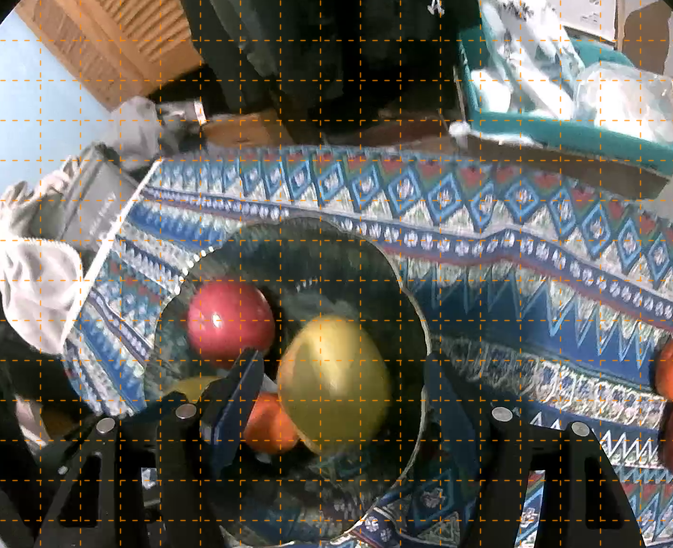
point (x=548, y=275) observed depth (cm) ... 15.5
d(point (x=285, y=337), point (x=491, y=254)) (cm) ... 17.3
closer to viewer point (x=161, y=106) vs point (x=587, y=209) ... point (x=587, y=209)
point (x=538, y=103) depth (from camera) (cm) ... 27.4
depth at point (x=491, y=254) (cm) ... 17.8
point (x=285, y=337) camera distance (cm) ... 23.9
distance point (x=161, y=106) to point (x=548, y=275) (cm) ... 105.7
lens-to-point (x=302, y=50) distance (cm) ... 34.7
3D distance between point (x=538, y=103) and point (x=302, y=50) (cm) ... 34.6
